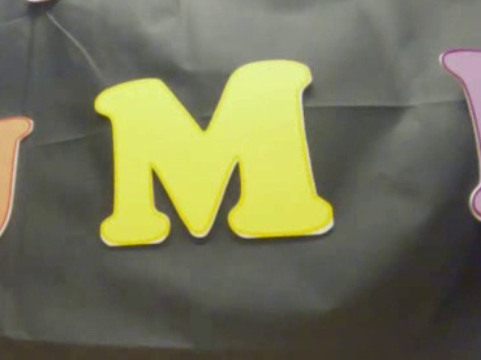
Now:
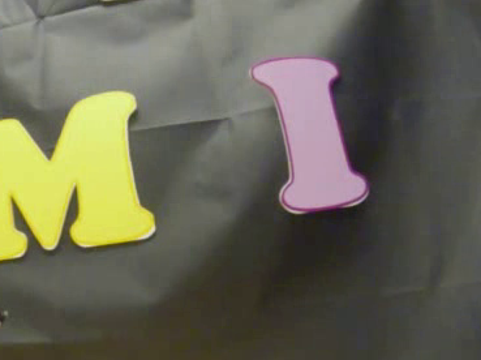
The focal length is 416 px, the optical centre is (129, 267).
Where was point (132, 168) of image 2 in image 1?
[307, 150]
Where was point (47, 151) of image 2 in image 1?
[201, 120]
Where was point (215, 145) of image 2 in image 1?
[401, 135]
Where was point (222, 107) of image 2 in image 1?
[403, 94]
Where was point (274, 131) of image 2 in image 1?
[464, 126]
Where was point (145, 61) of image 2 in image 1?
[309, 33]
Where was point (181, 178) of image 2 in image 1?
[362, 168]
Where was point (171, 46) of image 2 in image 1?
[337, 20]
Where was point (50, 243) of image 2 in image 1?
[200, 229]
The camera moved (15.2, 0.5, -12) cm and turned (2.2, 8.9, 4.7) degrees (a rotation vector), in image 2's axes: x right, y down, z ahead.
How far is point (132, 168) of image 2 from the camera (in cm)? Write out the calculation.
Match in image 1: (307, 150)
Lens distortion: too large to triangulate
Depth by eye ≈ 71.5 cm
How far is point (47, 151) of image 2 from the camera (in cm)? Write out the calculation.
Match in image 1: (201, 120)
Lens distortion: too large to triangulate
Depth by eye ≈ 76.1 cm
